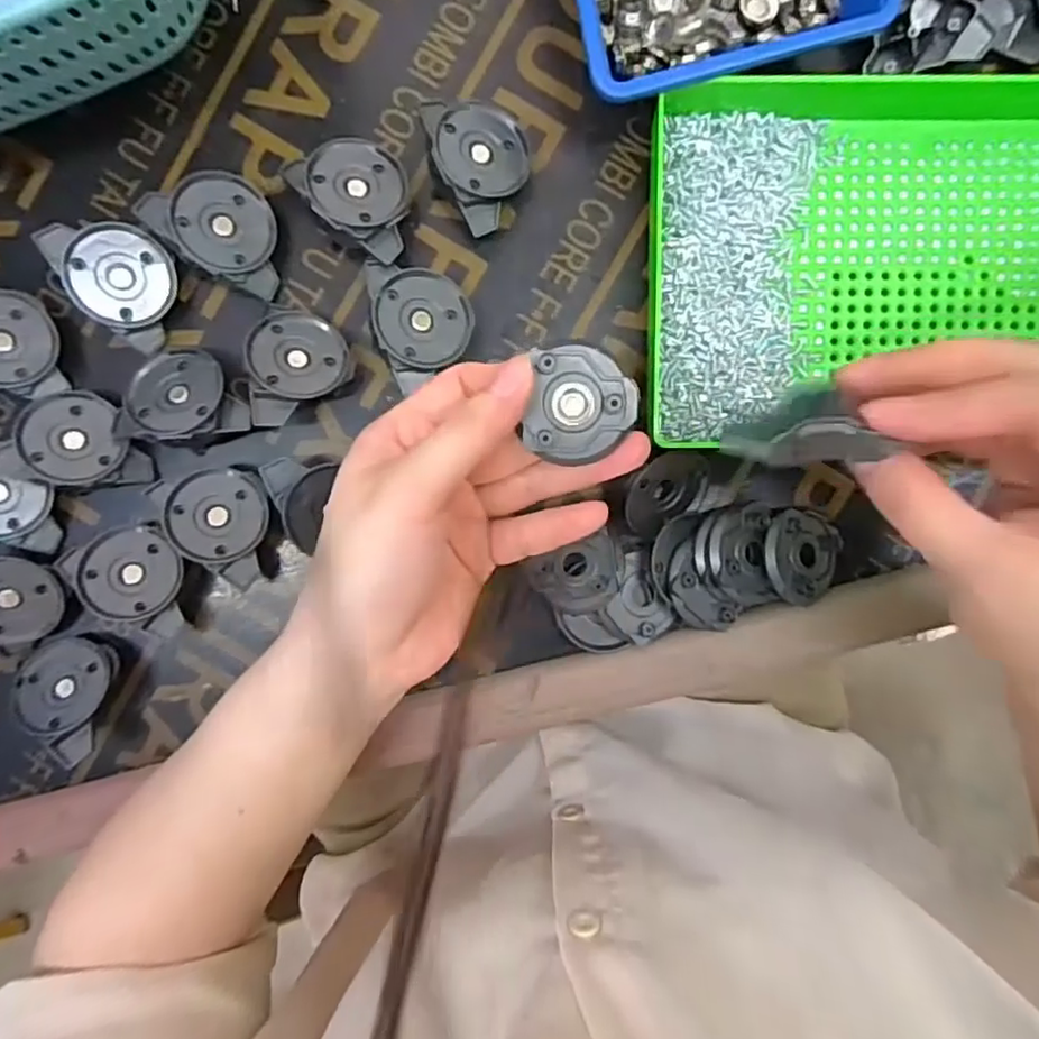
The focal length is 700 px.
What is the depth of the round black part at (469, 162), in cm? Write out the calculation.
Edges: (436, 102), (481, 238)
Actual span ≈ 6.2 cm
Span in the image = √((481 - 436)² + (238 - 102)²) = 143 px
Depth = focal length · actual span / span in the image = 700 · 6.2 / 143 = 30.3 cm
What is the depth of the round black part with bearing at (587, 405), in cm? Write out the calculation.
Edges: (580, 344), (580, 465)
Actual span ≈ 4.1 cm
Span in the image = 465 - 344 = 121 px
Depth = focal length · actual span / span in the image = 700 · 4.1 / 121 = 23.7 cm
